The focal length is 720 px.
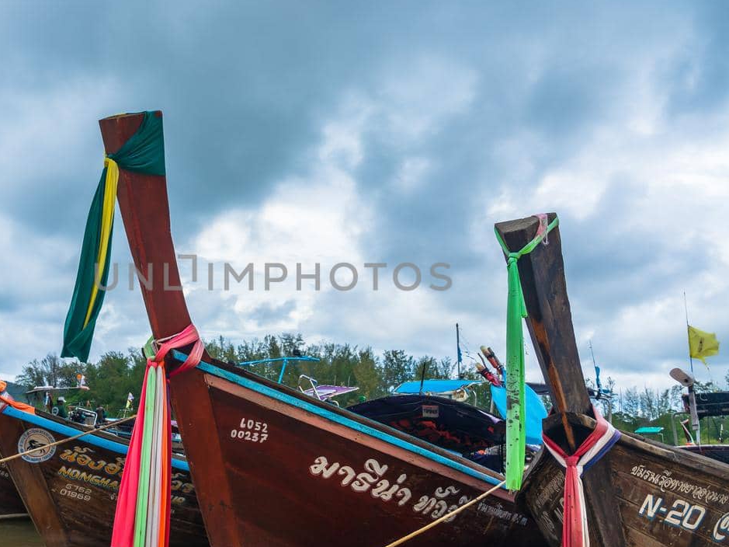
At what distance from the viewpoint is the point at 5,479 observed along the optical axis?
11585mm

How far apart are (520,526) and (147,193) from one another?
500 cm

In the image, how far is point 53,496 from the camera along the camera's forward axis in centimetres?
846

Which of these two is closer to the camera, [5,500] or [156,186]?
[156,186]

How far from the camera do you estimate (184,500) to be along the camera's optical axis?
9391 mm

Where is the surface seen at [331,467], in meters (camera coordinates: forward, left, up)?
(5.89, 0.28, -1.57)

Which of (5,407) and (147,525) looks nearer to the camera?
(147,525)

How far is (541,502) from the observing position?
631 centimetres

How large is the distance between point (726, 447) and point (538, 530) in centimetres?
320

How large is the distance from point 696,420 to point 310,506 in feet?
22.0

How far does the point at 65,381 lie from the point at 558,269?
5180cm

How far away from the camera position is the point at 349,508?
6.06 meters

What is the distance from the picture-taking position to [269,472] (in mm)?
5696

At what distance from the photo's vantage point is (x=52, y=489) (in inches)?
332

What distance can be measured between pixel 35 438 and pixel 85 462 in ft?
2.24

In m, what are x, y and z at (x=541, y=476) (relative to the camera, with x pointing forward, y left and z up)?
(6.08, -1.40, -1.64)

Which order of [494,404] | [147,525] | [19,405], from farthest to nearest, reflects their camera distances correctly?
[494,404] → [19,405] → [147,525]

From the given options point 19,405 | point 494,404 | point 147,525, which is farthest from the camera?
point 494,404

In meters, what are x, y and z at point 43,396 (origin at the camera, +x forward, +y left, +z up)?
(19.24, 8.93, -3.45)

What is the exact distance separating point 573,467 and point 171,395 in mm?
2959

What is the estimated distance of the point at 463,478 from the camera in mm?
6571

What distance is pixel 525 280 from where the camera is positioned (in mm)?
5002

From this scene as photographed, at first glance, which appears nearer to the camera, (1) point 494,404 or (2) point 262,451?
(2) point 262,451
